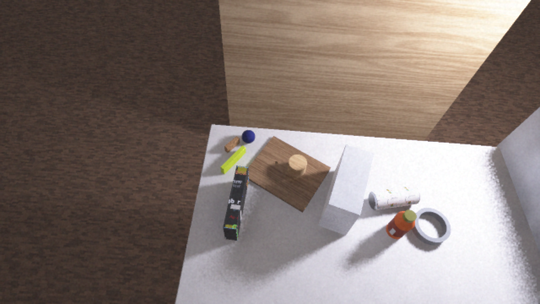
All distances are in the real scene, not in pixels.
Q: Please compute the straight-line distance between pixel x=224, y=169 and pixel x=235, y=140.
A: 11 cm
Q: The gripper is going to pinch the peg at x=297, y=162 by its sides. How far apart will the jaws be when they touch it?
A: 5 cm
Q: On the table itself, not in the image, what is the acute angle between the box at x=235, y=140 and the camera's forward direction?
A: 38°
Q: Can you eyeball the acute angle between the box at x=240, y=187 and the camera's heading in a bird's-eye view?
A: 3°
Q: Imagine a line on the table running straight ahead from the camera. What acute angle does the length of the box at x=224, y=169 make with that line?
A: 33°
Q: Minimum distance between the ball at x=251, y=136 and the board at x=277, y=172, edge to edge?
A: 4 cm
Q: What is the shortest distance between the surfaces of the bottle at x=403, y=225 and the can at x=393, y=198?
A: 3 cm
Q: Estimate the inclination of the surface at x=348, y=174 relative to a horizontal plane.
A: 0°
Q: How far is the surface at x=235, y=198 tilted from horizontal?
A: 0°
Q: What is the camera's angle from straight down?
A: 33°
